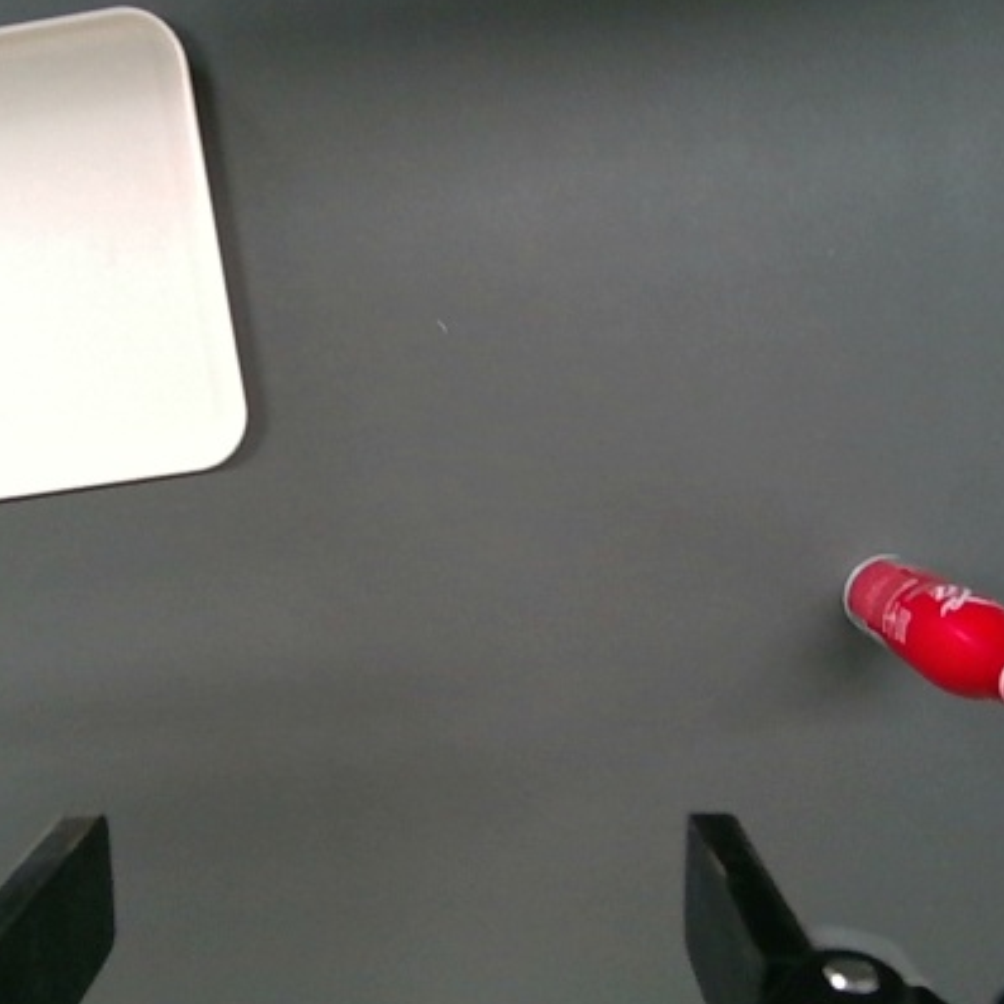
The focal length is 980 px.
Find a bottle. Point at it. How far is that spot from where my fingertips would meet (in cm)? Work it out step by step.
Where the fingertips would meet: at (387, 832), depth ≈ 15.5 cm
Bottle: at (957, 636), depth ≈ 46.7 cm
Ahead = object depth - fingertip depth = 46.7 - 15.5 = 31.2 cm
Right of the fingertips ≈ 25.5 cm
Down from the fingertips ≈ 1.4 cm
Straight-line distance = √(ahead² + right² + down²) = √(31.2² + 25.5² + 1.4²) = 40.3 cm
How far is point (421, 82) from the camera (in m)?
0.556
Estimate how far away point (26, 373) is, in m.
0.580
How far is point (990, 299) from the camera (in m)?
0.566
